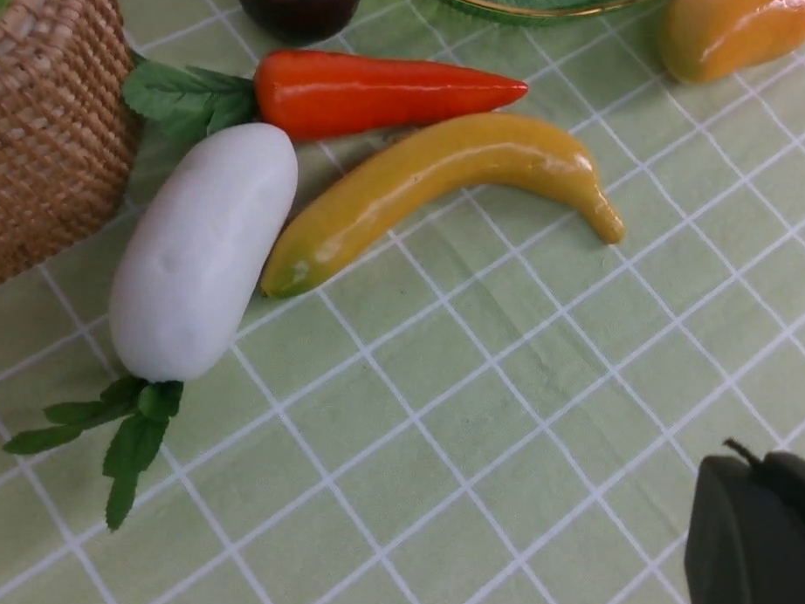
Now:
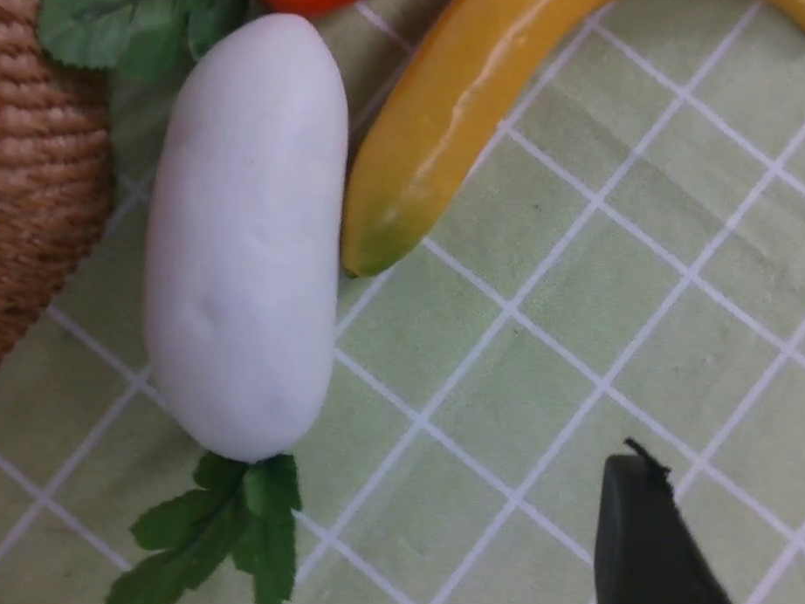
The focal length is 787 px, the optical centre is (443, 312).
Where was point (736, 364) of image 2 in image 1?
[508, 427]
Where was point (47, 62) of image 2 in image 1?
[120, 103]
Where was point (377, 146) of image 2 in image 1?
[304, 215]
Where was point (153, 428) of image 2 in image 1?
[85, 362]
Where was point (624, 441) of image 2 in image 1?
[418, 459]
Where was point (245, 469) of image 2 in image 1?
[145, 385]
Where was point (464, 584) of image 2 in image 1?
[276, 530]
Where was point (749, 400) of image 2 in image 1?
[511, 453]
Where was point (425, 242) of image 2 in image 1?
[320, 291]
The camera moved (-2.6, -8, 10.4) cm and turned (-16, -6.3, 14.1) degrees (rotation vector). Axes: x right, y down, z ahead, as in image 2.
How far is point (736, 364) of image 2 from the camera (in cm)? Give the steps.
Match in image 1: (508, 427)
Lens distortion: small
Without the rotation = (508, 427) rotated by (16, 6.3, -14.1) degrees = (595, 177)
Parallax in y = 177 - 364 = -187 px
Pixels from centre = 177 - 312 = -135 px
Depth = (focal length * move down - pixels from centre * move ahead) / parallax = (787 * (-8) - (-135) * 10.4) / (-187) = (-6296 - (-1404)) / (-187) = -4892 / (-187) = 26.2 cm
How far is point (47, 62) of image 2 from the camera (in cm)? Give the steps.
Match in image 1: (120, 103)
Lens distortion: small
Without the rotation = (120, 103) rotated by (16, 6.3, -14.1) degrees = (118, -55)
Parallax in y = -55 - 62 = -117 px
Pixels from centre = -55 - 312 = -367 px
Depth = (focal length * move down - pixels from centre * move ahead) / parallax = (787 * (-8) - (-367) * 10.4) / (-117) = (-6296 - (-3816.8)) / (-117) = -2479.2 / (-117) = 21.2 cm
